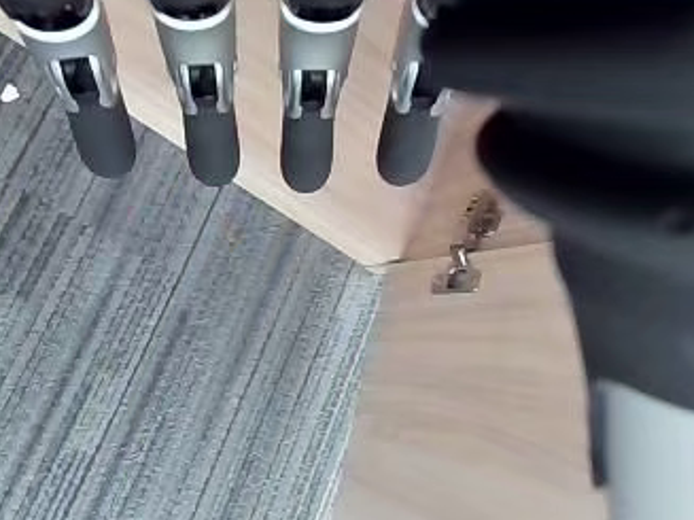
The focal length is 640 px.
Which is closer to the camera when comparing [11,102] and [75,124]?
[75,124]

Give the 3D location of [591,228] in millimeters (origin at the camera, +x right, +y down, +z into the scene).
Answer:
(20, -3, 57)

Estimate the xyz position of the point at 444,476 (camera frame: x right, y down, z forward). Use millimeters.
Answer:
(82, 183, 547)

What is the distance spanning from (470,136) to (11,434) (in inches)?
20.79

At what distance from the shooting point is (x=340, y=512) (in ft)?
2.090

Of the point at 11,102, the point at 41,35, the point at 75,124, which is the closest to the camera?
the point at 41,35

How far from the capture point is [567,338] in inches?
19.75

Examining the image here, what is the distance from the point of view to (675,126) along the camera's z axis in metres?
0.049

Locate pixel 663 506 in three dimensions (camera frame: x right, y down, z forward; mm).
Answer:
(31, 24, 66)

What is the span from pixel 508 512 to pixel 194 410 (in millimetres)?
310

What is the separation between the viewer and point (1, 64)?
0.560m

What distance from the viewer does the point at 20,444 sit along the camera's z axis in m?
0.538

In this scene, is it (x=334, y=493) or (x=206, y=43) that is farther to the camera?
(x=334, y=493)

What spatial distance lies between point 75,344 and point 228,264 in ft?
0.568

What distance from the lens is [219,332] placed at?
65.1 cm

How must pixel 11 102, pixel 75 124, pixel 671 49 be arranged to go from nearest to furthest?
pixel 671 49
pixel 75 124
pixel 11 102

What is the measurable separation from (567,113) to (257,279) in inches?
25.03

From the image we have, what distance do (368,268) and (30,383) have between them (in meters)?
0.387

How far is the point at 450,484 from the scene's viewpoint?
0.538 m

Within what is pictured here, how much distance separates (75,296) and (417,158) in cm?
50.2

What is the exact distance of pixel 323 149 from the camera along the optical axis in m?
0.172

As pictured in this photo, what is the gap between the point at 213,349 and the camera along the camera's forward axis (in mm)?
646

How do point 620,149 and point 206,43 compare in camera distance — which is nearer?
point 620,149
